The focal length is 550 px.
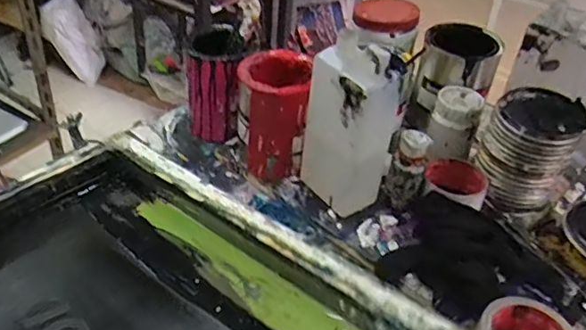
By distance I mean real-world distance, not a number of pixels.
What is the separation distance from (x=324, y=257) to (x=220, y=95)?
13.56 inches

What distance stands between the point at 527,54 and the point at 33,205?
0.677 metres

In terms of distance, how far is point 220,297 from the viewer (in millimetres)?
550

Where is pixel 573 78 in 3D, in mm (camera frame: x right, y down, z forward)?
(367, -114, 744)

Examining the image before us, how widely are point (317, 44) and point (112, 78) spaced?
1986 mm

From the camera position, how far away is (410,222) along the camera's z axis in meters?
0.697

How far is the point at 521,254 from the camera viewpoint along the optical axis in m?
0.679

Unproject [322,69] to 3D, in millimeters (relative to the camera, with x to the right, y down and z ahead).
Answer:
(34, -111, 642)

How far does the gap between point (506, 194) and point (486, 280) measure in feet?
0.430

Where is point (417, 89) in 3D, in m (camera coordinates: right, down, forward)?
(0.186, -0.113, 0.836)

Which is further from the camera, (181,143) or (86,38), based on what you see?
(86,38)

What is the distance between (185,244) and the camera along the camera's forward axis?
625mm

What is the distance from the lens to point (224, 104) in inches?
31.52

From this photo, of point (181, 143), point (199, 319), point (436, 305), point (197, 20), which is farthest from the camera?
point (197, 20)

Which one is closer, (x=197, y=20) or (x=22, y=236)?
(x=22, y=236)

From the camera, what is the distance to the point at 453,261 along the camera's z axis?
0.672 meters

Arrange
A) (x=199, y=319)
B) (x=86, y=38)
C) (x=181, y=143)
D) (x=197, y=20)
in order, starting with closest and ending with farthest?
1. (x=199, y=319)
2. (x=181, y=143)
3. (x=197, y=20)
4. (x=86, y=38)

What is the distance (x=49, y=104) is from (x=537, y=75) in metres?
1.281

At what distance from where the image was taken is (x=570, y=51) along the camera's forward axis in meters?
0.725

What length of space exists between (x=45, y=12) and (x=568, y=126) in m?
2.341

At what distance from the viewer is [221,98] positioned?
2.610ft

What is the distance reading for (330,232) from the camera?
2.302 ft

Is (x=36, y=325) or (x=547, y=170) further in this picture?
(x=547, y=170)
